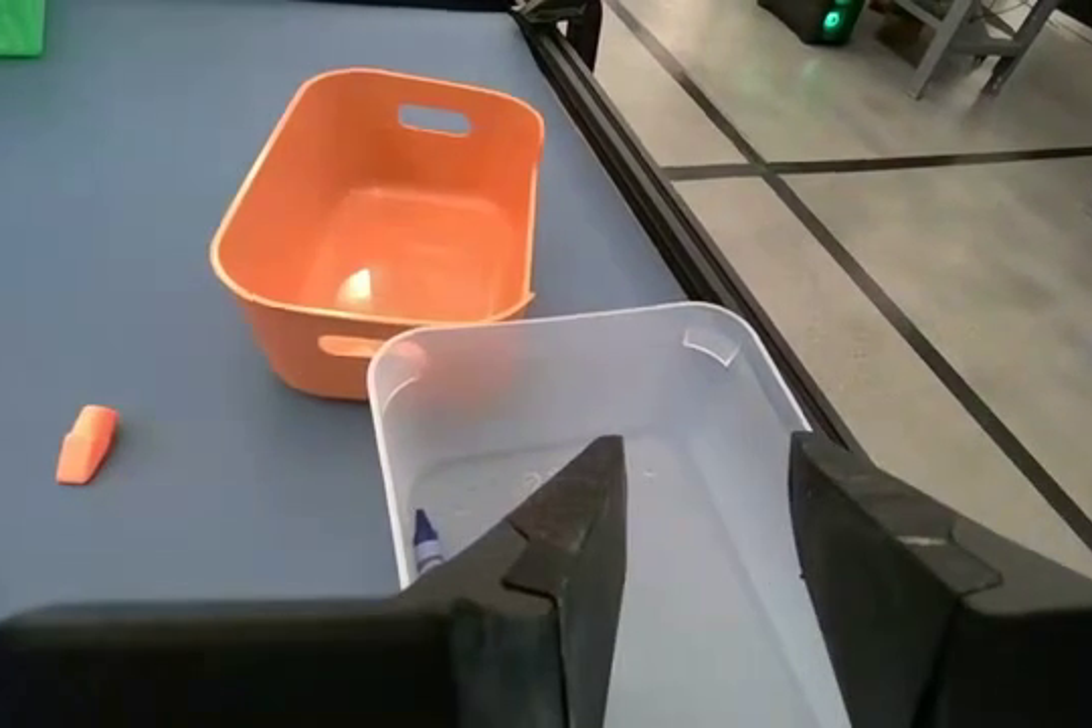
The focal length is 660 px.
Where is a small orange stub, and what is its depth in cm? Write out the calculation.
Position in the image: (85, 443)
Edge pixels: (67, 483), (105, 407)
Size in pixels = sqrt((105 - 67)^2 + (483 - 407)^2) = 85 px
Actual size ≈ 2.5 cm
Distance from the camera = focal length * actual size / size in pixels = 660 * 2.5 / 85 = 19.4 cm
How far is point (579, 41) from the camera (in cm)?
50.8
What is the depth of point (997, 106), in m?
3.080
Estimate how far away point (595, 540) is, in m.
0.078
